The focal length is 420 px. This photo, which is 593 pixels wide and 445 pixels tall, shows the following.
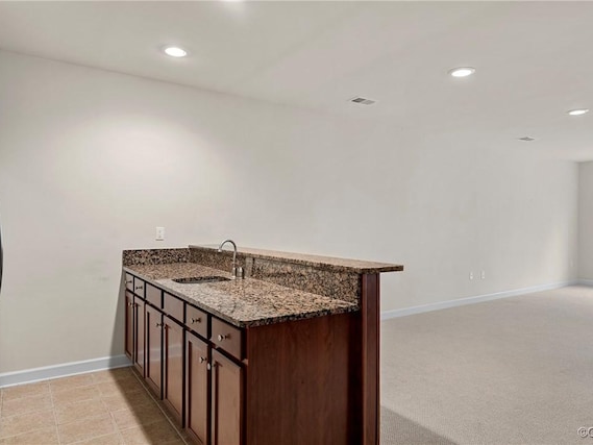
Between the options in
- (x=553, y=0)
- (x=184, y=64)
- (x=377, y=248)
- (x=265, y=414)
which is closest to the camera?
(x=265, y=414)

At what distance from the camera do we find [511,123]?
5.18 metres

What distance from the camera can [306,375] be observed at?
1912 millimetres

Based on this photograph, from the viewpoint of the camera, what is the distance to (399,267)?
6.88 ft

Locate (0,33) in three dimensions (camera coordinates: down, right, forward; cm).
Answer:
(-129, -202, 295)

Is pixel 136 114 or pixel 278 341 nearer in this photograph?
pixel 278 341

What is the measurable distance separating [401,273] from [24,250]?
4151 mm

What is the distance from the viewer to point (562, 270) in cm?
799

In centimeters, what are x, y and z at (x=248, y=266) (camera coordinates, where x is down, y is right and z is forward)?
(31, -34, 301)

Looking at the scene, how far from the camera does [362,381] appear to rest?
202 centimetres

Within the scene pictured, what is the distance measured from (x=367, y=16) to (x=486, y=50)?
3.45ft

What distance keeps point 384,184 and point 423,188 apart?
29.0 inches

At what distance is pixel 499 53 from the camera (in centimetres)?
307

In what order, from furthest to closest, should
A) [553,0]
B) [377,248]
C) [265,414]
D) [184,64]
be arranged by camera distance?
[377,248], [184,64], [553,0], [265,414]

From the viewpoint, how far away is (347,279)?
6.89ft

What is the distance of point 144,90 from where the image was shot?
3.79 metres

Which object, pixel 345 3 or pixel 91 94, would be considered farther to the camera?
pixel 91 94

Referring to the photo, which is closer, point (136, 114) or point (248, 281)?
point (248, 281)

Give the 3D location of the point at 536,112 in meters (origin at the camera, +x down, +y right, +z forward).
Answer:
(-1.23, 2.67, 4.62)

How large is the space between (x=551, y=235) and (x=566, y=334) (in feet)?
11.9

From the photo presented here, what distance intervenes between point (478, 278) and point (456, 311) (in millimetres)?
922

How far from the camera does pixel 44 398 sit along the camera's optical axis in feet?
10.0

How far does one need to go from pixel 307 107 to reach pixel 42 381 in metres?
3.53
